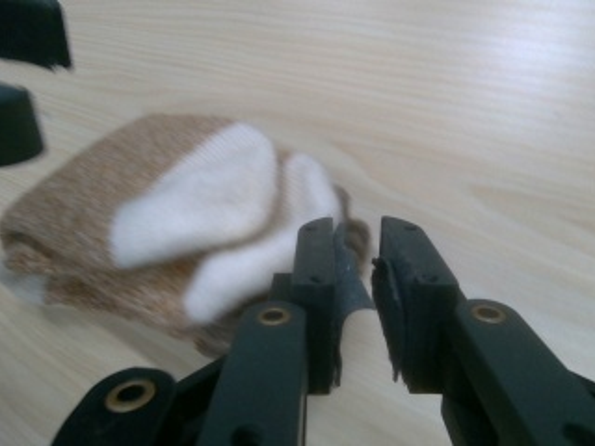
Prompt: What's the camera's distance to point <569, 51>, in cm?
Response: approximately 24.1 centimetres

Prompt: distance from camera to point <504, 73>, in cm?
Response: approximately 24.5 centimetres

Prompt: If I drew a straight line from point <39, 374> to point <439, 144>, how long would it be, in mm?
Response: approximately 251 millimetres

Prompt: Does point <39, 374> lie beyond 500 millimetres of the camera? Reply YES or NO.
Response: NO

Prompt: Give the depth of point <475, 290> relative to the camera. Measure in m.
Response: approximately 0.184 metres

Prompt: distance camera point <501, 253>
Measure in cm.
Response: approximately 19.0 centimetres

